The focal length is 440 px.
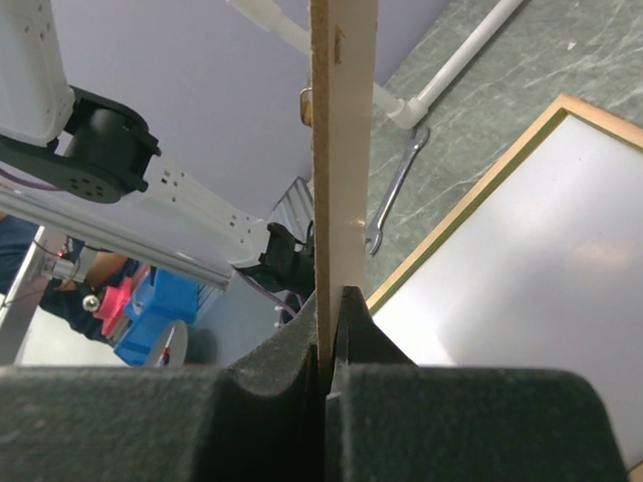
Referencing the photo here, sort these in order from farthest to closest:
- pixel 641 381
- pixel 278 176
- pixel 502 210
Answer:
pixel 278 176, pixel 502 210, pixel 641 381

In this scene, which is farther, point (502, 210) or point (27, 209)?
point (27, 209)

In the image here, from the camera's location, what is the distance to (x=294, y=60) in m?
0.800

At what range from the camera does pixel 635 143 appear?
1.301 feet

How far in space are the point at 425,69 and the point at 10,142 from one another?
1.987 ft

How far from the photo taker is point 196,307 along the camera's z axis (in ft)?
3.529

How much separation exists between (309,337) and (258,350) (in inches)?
0.47

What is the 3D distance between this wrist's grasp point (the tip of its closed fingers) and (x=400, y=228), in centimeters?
49.5

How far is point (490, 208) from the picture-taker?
51.3cm

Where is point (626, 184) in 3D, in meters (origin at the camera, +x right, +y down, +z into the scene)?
(0.295, -0.055, 0.397)

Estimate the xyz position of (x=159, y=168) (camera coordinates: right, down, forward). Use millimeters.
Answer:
(-178, -80, 495)

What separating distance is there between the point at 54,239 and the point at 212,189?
381mm

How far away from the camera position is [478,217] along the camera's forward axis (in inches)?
20.55

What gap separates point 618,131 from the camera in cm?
41.4

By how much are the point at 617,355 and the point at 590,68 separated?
0.332 meters

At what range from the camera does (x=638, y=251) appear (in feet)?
1.200

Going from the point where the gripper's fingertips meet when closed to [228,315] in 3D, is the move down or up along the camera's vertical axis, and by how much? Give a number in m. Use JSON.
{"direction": "down", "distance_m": 0.141}

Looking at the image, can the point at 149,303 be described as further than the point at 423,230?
Yes

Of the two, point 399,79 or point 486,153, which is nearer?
point 486,153

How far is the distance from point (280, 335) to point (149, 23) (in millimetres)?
769

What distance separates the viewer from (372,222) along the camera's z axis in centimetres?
67.8

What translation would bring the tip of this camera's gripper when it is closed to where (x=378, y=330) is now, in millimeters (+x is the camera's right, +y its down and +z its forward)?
(7, 3, -49)

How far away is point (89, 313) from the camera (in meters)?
1.595

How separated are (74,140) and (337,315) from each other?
16.97 inches

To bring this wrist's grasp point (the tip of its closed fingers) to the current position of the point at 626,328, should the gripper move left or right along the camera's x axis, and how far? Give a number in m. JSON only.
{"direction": "right", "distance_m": 0.255}

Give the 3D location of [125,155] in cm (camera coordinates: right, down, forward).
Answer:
(-20.0, -8.8, 46.1)

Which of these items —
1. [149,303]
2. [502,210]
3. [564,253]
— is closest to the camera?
[564,253]
